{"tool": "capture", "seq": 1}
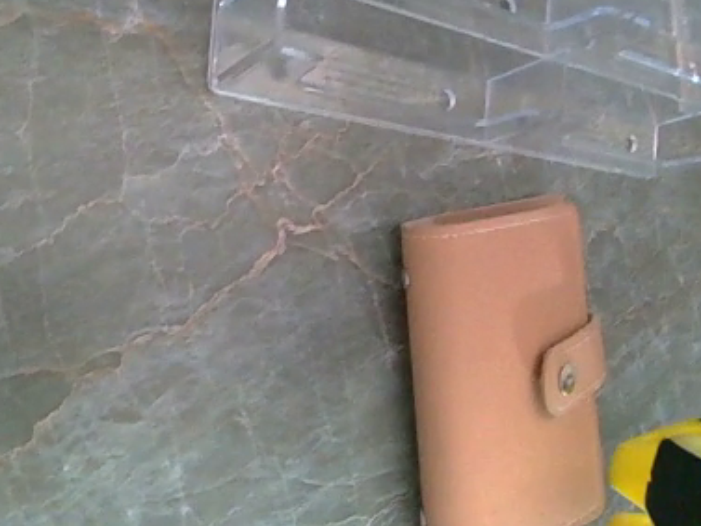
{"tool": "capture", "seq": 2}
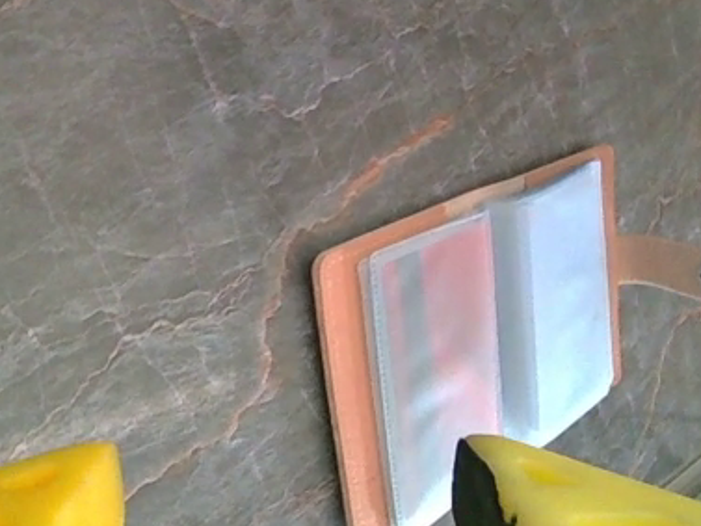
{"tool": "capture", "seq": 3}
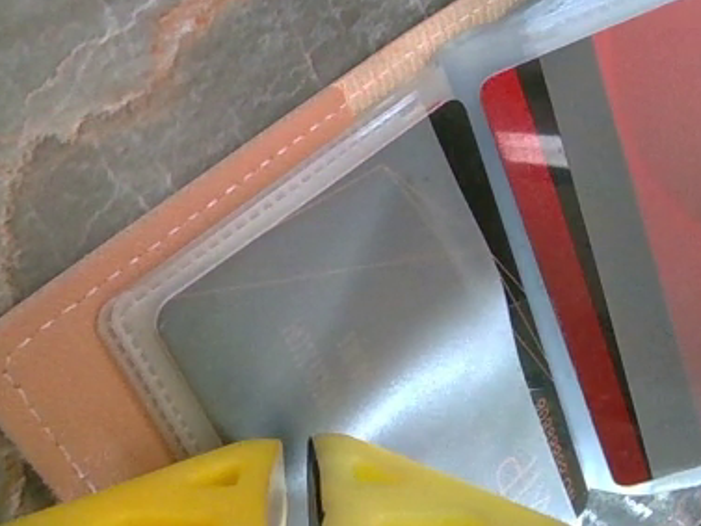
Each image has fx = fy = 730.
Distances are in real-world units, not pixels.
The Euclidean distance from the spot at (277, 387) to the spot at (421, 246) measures 2.9cm.
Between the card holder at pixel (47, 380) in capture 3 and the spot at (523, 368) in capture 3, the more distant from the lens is the spot at (523, 368) in capture 3.
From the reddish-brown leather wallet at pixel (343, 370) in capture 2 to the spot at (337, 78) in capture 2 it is 8.4cm.
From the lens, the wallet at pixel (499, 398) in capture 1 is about 22.1cm away.
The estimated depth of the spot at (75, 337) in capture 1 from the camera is 16.5cm.
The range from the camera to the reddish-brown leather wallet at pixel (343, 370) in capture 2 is 21.4cm.
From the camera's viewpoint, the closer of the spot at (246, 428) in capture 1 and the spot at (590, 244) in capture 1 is the spot at (246, 428) in capture 1.
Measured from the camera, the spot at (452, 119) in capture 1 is 23.3cm away.
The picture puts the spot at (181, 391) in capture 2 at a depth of 18.5cm.
